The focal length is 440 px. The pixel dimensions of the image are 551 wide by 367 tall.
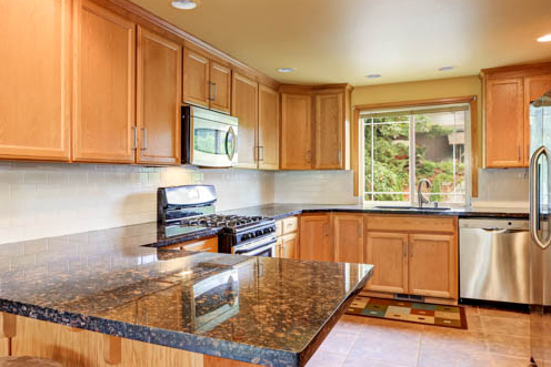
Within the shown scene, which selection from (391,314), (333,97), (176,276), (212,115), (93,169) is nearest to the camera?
(176,276)

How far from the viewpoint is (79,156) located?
2129mm

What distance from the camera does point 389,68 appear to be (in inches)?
167

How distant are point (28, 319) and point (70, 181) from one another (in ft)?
3.83

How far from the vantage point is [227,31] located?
304 centimetres

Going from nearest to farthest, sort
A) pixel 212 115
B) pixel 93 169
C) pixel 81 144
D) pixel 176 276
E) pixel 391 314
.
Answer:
pixel 176 276
pixel 81 144
pixel 93 169
pixel 212 115
pixel 391 314

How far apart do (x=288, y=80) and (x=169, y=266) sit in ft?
11.3

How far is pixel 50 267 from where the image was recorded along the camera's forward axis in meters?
1.53

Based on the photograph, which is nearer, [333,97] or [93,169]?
[93,169]

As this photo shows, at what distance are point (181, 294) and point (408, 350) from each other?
2488 mm

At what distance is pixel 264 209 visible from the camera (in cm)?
465

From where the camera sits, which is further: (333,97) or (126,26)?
(333,97)

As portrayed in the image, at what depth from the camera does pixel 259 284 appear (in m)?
1.31

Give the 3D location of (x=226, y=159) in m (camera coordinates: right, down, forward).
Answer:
(-0.41, -0.20, 3.53)

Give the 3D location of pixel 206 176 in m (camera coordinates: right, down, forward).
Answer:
(-0.64, -0.06, 3.97)

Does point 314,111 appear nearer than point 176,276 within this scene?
No

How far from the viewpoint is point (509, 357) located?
3137 mm

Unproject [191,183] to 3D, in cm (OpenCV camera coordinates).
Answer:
(-72, 0, 369)

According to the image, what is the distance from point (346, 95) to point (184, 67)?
225cm

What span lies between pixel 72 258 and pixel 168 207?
144 centimetres

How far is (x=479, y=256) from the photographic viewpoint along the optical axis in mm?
4227

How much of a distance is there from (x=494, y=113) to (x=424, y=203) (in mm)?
1146

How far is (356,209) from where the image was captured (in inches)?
183
